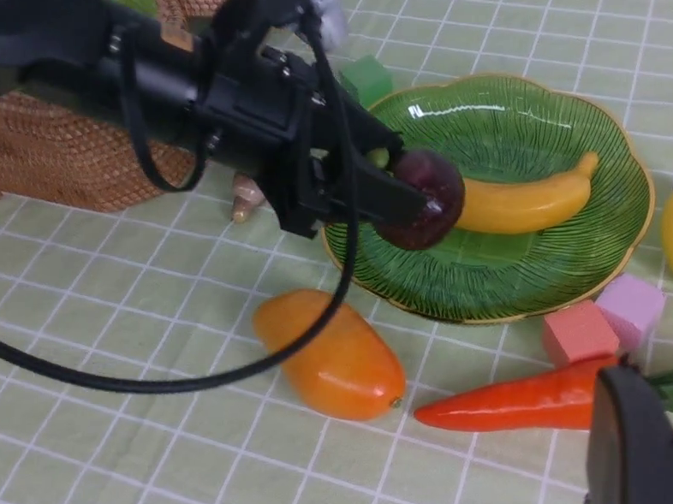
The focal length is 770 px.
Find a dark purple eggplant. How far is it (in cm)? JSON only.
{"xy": [425, 170], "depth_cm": 47.7}
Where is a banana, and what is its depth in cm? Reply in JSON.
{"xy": [527, 206], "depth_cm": 56.6}
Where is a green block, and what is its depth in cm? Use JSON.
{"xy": [367, 78], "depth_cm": 68.8}
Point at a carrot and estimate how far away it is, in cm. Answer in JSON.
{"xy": [543, 401], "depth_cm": 47.6}
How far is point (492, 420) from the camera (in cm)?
48.4
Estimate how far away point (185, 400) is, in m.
0.541
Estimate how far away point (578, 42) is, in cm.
73.7
